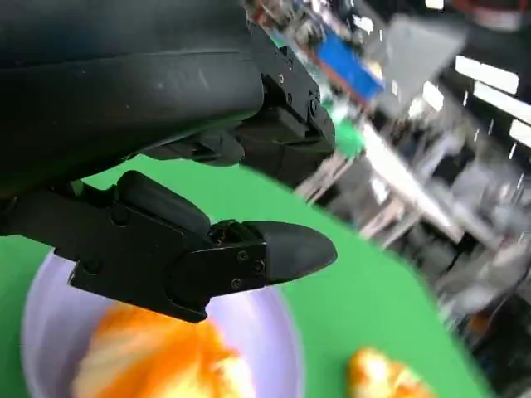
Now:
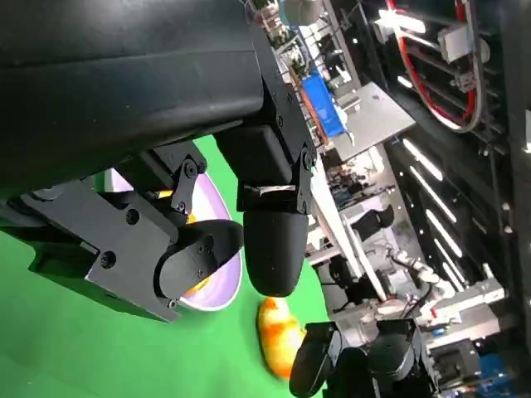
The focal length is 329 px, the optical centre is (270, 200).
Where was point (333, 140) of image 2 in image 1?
[375, 98]
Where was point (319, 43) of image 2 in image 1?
[328, 4]
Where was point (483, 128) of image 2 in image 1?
out of view
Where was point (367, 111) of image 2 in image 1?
[401, 53]
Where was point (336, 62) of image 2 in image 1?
[351, 13]
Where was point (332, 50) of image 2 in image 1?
[343, 3]
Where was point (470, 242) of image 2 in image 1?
out of view
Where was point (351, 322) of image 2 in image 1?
[466, 281]
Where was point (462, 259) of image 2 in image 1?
out of view
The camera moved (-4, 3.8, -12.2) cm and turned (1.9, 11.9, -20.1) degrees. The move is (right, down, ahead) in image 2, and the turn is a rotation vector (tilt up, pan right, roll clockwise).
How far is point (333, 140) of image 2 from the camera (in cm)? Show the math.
Same point in image 1: (375, 98)
Lens distortion: small
Without the rotation = (375, 98) rotated by (-1.9, -11.9, 20.1) degrees = (329, 143)
Shift in x = 329 − 333 = -4 px, too small to triangulate
Depth ≈ 143.0 cm
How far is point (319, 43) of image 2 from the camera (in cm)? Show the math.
Same point in image 1: (328, 4)
Lens distortion: small
Without the rotation = (328, 4) rotated by (-1.9, -11.9, 20.1) degrees = (319, 43)
Shift in x = 319 − 319 = 0 px, too small to triangulate
Depth ≈ 560.9 cm
